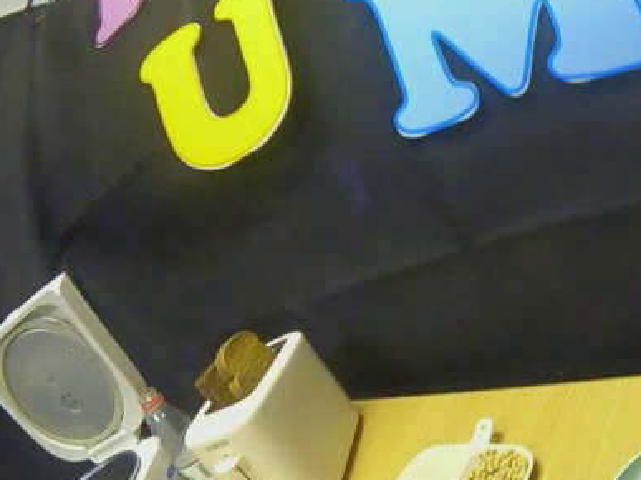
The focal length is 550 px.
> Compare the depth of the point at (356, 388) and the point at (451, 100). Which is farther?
The point at (356, 388).
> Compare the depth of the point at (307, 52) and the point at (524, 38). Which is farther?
The point at (307, 52).
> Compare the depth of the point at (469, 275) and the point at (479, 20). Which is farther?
The point at (469, 275).
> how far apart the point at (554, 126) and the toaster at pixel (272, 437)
477 millimeters.
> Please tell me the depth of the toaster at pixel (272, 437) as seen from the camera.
540 millimeters.
